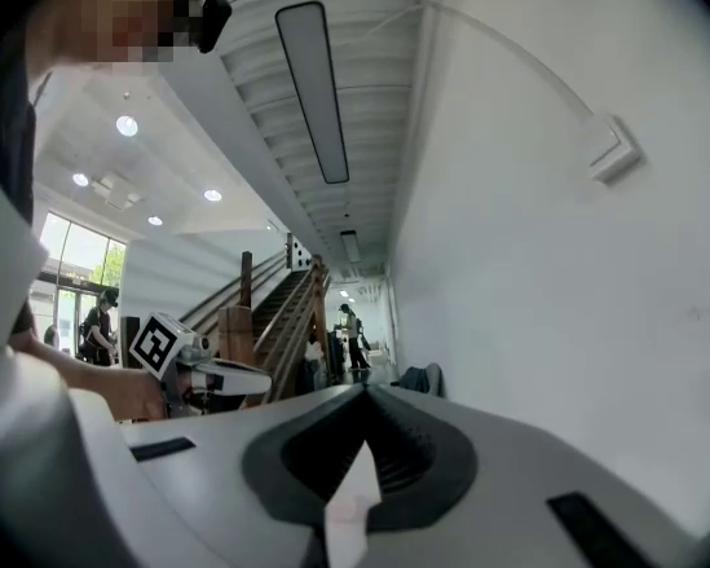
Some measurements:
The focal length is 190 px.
**Question:** Does the point at column 360, row 236 sit beyond the 2 metres mark from the camera? Write 1 for yes and 0 for no.
**Answer:** 1

**Question:** Distance of the point at column 379, row 194 from the lens, in meters? Reply in plain English.
**Answer:** Around 2.25 metres.

**Question:** How far does the point at column 261, row 152 lie from the point of view of this shot, in meters? Reply in plain English.
**Answer:** It's 1.36 metres away.

